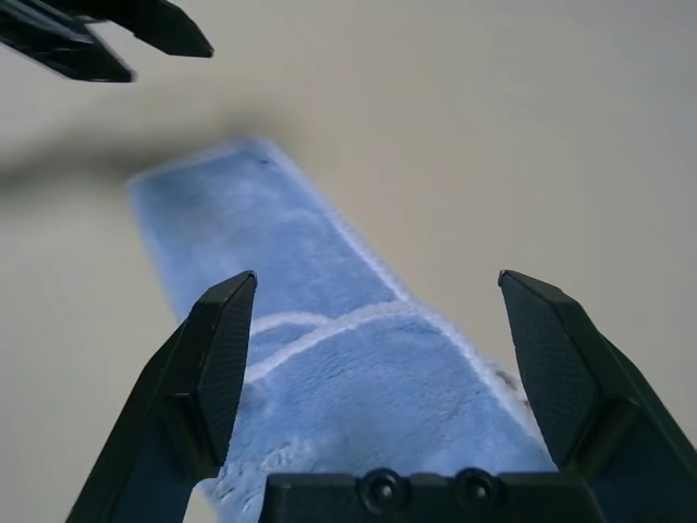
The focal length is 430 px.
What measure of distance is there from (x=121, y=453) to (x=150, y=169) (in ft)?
0.931

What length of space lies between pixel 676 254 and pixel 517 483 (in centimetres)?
25.0

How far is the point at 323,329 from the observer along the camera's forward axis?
20.9 centimetres

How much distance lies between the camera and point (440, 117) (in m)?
0.337

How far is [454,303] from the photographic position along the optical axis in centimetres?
23.7

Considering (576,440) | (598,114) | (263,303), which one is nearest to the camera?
(576,440)

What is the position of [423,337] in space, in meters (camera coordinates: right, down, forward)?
(0.039, 0.036, 0.206)

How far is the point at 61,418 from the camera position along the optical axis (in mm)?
202

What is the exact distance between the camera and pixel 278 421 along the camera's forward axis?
0.179 m

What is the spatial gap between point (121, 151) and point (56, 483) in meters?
0.232

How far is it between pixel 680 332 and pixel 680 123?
18.0cm

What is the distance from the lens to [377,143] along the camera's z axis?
32.2 cm

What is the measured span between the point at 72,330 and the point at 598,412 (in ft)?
0.811

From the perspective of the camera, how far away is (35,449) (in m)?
0.194

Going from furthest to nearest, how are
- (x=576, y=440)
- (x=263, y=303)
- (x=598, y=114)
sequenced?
(x=598, y=114) > (x=263, y=303) > (x=576, y=440)

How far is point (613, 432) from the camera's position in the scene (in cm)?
7.6

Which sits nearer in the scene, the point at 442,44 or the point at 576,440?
the point at 576,440

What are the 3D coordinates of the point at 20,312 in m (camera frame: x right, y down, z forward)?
(-0.180, 0.028, 0.238)

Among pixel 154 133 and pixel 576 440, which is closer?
pixel 576 440

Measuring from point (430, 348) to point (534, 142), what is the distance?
19.6 centimetres

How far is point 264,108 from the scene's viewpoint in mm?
354

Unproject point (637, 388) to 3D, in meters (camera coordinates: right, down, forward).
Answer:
(0.052, 0.022, 0.075)

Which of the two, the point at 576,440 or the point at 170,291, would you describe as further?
the point at 170,291
